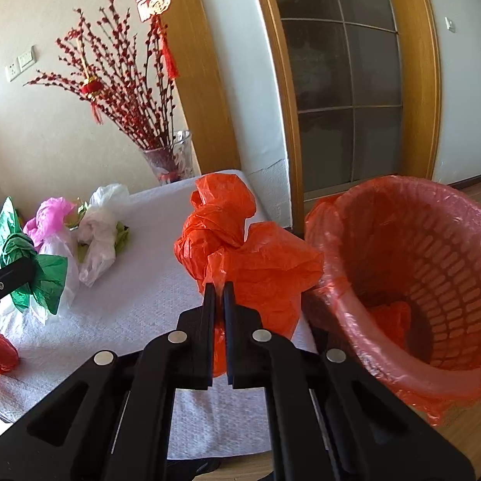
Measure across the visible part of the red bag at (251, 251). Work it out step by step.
Real size ≈ 9.0 cm
Endpoints: (188, 217), (312, 285)
Size in pixels = √((312 - 188)² + (285 - 217)²) = 141 px
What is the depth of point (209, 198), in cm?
16.5
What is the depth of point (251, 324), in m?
0.088
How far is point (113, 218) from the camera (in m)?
0.307
